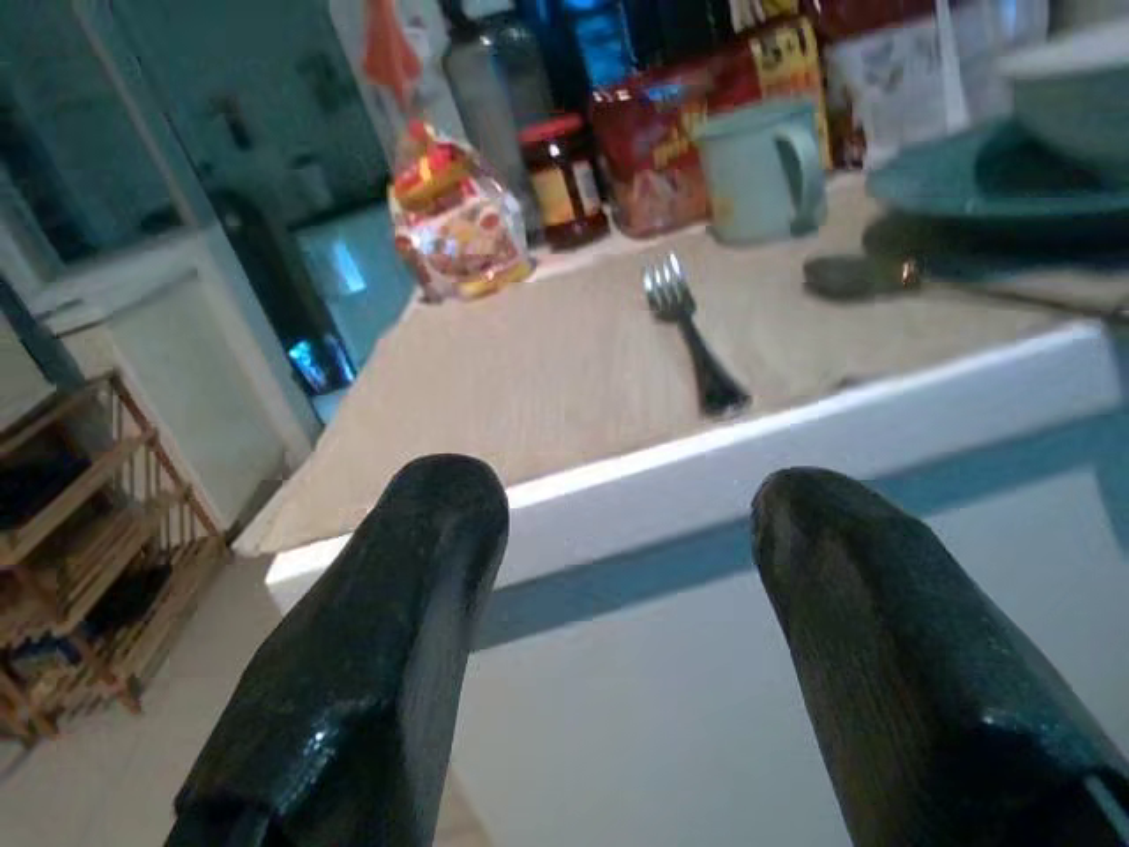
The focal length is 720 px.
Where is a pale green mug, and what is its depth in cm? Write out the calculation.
Pixel: (762, 163)
Edge pixels: (708, 183), (822, 161)
Apparent size = sqrt((822 - 708)^2 + (183 - 161)^2) = 116 px
Physical size ≈ 7.4 cm
Distance from the camera = focal length * physical size / apparent size = 720 * 7.4 / 116 = 45.9 cm
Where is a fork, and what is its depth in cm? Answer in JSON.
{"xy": [672, 304], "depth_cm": 41.5}
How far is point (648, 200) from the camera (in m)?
0.57
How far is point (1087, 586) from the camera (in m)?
0.33
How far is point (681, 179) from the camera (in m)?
0.56
